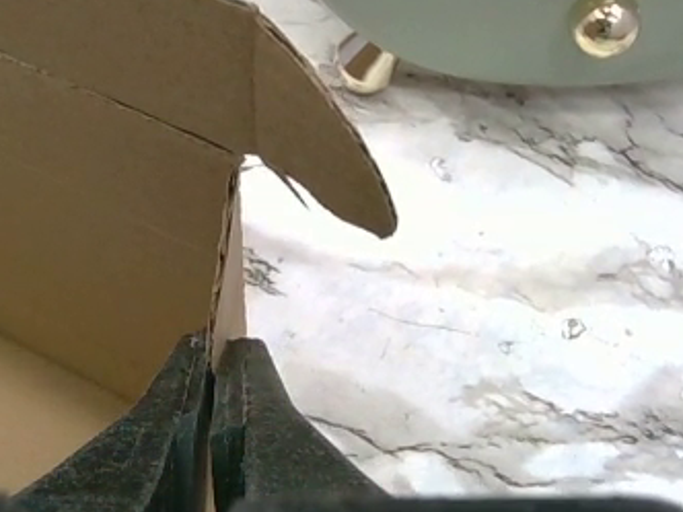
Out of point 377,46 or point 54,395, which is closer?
point 54,395

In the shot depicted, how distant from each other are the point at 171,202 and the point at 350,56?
0.190 meters

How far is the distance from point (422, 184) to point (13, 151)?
18.2cm

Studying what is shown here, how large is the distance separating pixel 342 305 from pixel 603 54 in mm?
122

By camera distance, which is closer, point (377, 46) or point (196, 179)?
point (196, 179)

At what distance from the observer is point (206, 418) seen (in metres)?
0.107

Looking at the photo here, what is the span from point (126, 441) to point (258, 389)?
0.080 ft

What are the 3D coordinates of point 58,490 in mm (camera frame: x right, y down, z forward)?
(-28, 23, 77)

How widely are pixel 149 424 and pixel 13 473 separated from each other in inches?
6.95

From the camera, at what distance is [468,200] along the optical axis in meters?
0.312

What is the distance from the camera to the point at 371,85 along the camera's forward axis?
32.8cm

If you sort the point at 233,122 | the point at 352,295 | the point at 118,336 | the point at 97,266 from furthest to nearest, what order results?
the point at 352,295
the point at 118,336
the point at 97,266
the point at 233,122

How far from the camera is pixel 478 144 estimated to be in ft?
1.073

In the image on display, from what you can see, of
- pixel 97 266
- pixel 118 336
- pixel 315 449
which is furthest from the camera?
pixel 118 336

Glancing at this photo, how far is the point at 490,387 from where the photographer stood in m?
0.274

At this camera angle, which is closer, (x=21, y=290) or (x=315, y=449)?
(x=315, y=449)

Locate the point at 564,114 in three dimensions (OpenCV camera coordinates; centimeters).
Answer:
(8.9, -5.7, 33.6)

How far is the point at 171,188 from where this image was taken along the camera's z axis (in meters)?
0.150

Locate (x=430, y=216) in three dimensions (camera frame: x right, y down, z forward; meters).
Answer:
(0.033, -0.015, 0.308)

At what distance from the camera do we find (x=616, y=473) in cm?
26.0

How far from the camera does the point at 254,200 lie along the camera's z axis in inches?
12.22

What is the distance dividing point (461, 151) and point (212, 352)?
0.703 feet

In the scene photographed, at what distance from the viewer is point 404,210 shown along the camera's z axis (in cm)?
31.0
